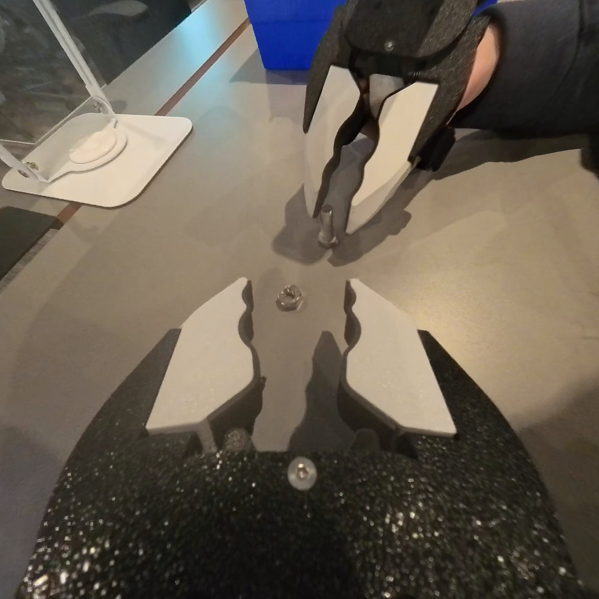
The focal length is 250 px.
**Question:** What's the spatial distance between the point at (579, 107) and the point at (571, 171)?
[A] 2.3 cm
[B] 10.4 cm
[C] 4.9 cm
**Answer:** [C] 4.9 cm

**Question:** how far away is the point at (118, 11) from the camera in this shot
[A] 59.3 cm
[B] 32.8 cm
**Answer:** [A] 59.3 cm

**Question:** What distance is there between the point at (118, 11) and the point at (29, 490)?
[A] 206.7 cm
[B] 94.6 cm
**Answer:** [B] 94.6 cm

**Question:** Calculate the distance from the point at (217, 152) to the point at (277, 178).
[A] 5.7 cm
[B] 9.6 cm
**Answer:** [B] 9.6 cm

